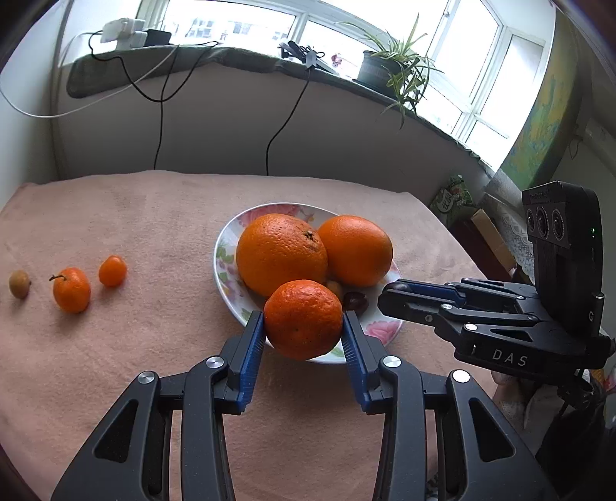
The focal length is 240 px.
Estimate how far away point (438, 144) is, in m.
0.616
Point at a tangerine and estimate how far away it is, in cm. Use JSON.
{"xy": [303, 320], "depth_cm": 10.3}
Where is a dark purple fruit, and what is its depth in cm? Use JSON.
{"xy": [354, 301], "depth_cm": 19.8}
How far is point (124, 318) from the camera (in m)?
0.141
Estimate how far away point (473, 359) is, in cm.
8.6
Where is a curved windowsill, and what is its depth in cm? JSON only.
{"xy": [230, 58], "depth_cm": 29.4}
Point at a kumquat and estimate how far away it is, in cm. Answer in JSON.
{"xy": [112, 270], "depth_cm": 14.9}
